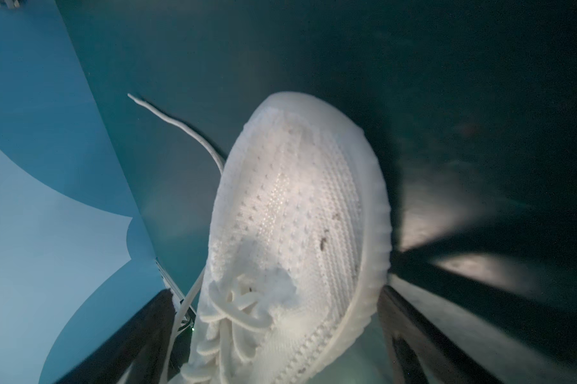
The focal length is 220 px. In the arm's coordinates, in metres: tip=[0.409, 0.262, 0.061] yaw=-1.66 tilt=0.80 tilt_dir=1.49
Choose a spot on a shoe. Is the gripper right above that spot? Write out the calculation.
Shoe: pixel (293, 274)
Where the gripper would land: (277, 292)
Gap right in the picture ≈ 0.005 m
Gap up in the picture ≈ 0.010 m
Picture right, in the arm's axes = (cos(yaw), sin(yaw)) = (cos(-1.66), sin(-1.66)) = (-0.089, -0.996)
Picture up, in the arm's axes = (-sin(yaw), cos(yaw)) = (0.996, -0.089)
Move = gap right × picture right + gap up × picture up = 0.005 × (-0.089, -0.996) + 0.010 × (0.996, -0.089) = (0.010, -0.006) m
Goal = tip + move = (0.409, 0.262) + (0.010, -0.006) = (0.419, 0.256) m
Distance to move = √(0.010² + (-0.006)²) = 0.012 m
Lined up (within 0.02 m)? 0.012 < 0.02, so yes
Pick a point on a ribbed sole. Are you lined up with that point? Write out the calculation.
Ribbed sole: pixel (315, 109)
Where the gripper would land: (277, 292)
Gap right in the picture ≈ -0.005 m, ignoring height (the point only appears right of the landing spot because of the viewpoint)
Gap up in the picture ≈ 0.072 m
Picture right, in the arm's axes = (cos(yaw), sin(yaw)) = (cos(-1.66), sin(-1.66)) = (-0.089, -0.996)
Picture up, in the arm's axes = (-sin(yaw), cos(yaw)) = (0.996, -0.089)
Move = gap right × picture right + gap up × picture up = -0.005 × (-0.089, -0.996) + 0.072 × (0.996, -0.089) = (0.072, -0.001) m
Goal = tip + move = (0.409, 0.262) + (0.072, -0.001) = (0.481, 0.261) m
Distance to move = √(0.072² + (-0.001)²) = 0.072 m
Lined up (within 0.02 m)? 0.072 ≥ 0.02, so no
